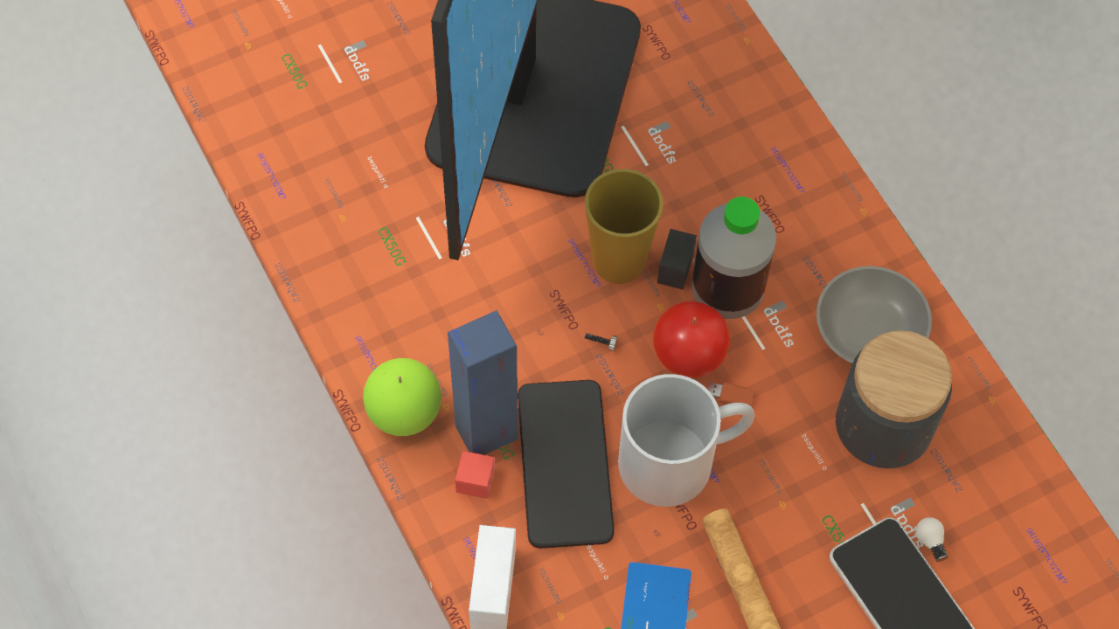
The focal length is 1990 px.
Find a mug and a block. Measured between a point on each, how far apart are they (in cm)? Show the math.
Mug: at (673, 433), depth ≈ 175.5 cm
Block: at (677, 259), depth ≈ 179.9 cm
Gap in the image plane ≈ 15.5 cm
Depth gap = 179.9 − 175.5 = 4.4 cm
Total distance = √(gap in the image plane² + depth gap²) = √(15.5² + 4.4²) = 16.1 cm
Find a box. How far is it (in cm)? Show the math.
Pixel: (484, 383)
Edges: (451, 385), (517, 380)
Span in pixels = √((517 − 451)² + (385 − 380)²) = 66 px
Real span ≈ 5.6 cm
Depth = focal length × real span / span in pixels = 1990 × 5.6 / 66 = 168.8 cm
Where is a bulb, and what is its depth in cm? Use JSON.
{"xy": [932, 536], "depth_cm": 169.6}
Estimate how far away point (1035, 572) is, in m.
1.705
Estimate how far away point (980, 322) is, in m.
2.513
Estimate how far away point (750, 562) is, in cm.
168.5
